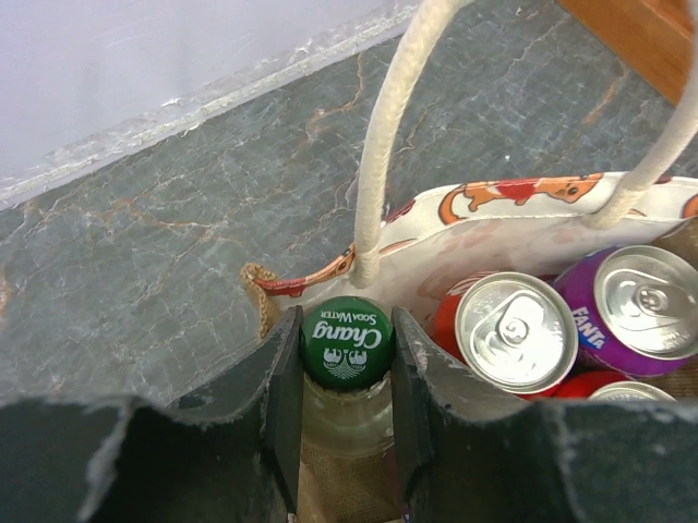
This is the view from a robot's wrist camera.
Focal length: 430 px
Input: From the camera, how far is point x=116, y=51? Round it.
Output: 28 centimeters
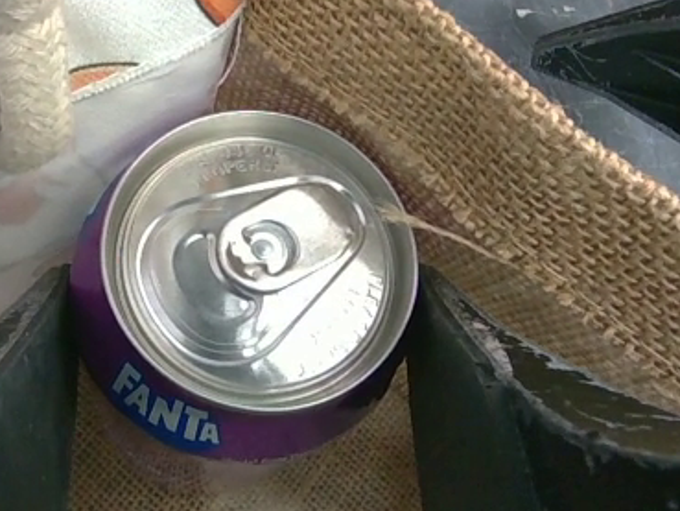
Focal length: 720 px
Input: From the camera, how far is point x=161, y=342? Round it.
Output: 11 centimeters
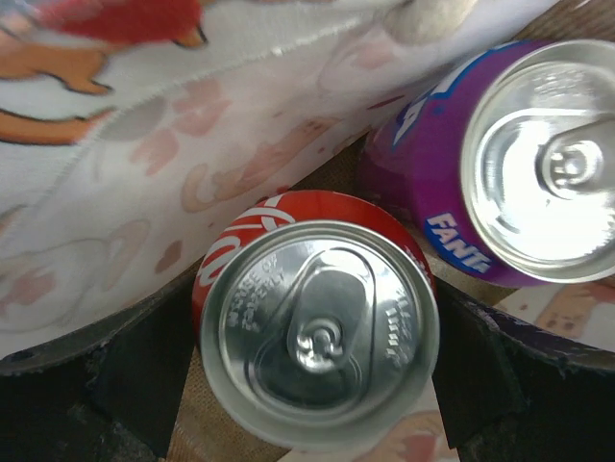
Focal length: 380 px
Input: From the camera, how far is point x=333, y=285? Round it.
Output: 9 centimeters
